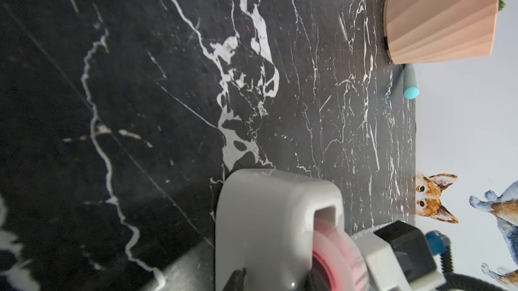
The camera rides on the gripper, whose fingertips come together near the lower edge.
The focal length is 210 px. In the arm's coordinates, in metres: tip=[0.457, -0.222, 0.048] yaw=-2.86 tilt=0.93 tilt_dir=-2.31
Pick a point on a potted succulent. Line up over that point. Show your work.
Potted succulent: pixel (441, 13)
Going straight down, the gripper lands at: (276, 282)
Offset right in the image ≈ 0.279 m
Offset up in the image ≈ 0.223 m
Image right, in the arm's axes = (cos(yaw), sin(yaw)) = (cos(-2.86), sin(-2.86)) = (-0.961, -0.278)
Image up, in the arm's axes = (-sin(yaw), cos(yaw)) = (0.278, -0.961)
Move = offset right × image right + offset up × image up = 0.279 × (-0.961, -0.278) + 0.223 × (0.278, -0.961) = (-0.206, -0.292) m
New position = tip + move = (0.457, -0.222) + (-0.206, -0.292) = (0.251, -0.514) m
Distance to move = √((-0.206)² + (-0.292)²) = 0.357 m
Already lined up (within 0.02 m)? 0.357 ≥ 0.02, so no
